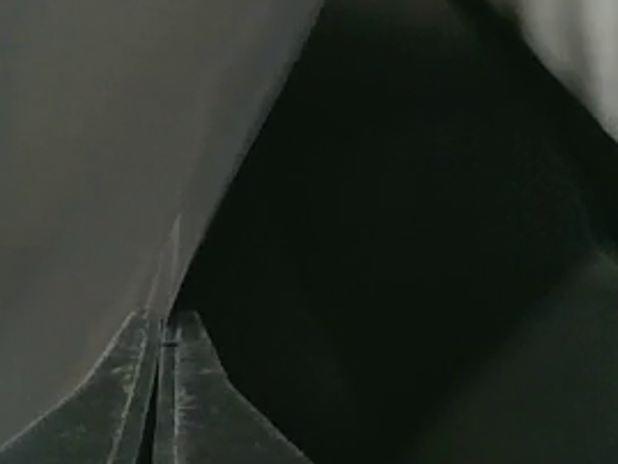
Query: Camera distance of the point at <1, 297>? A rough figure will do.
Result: 29 cm.
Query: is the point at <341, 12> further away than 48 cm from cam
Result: No.
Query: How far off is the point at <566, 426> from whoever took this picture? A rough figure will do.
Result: 24 cm.
